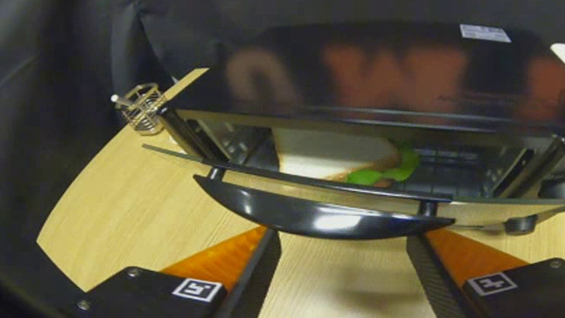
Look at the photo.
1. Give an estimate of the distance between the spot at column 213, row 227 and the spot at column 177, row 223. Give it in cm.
roughly 7.7 centimeters
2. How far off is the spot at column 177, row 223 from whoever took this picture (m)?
roughly 0.429 meters
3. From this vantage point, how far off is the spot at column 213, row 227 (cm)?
roughly 39.8 centimeters
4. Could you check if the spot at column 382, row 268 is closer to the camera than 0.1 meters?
nope
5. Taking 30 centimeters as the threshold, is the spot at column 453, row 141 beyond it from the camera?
nope
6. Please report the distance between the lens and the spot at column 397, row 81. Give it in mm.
roughly 194 millimeters
